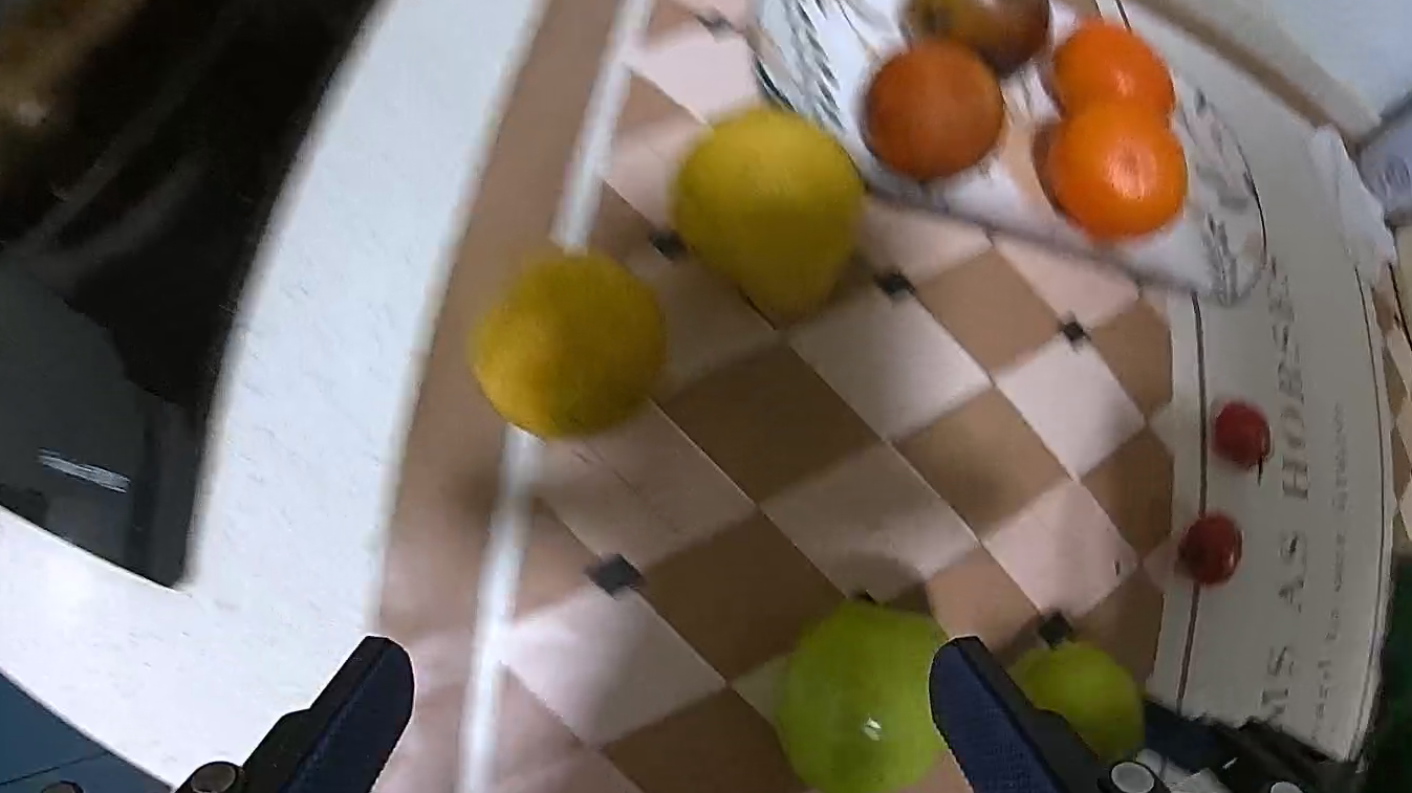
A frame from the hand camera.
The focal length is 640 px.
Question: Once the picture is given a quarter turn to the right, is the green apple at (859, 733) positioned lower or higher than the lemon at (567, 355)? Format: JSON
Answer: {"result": "lower"}

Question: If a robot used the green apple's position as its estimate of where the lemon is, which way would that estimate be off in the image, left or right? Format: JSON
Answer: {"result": "right"}

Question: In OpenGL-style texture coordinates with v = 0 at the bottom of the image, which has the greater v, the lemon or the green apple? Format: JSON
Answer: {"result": "the lemon"}

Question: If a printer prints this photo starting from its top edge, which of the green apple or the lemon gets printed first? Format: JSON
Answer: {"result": "the lemon"}

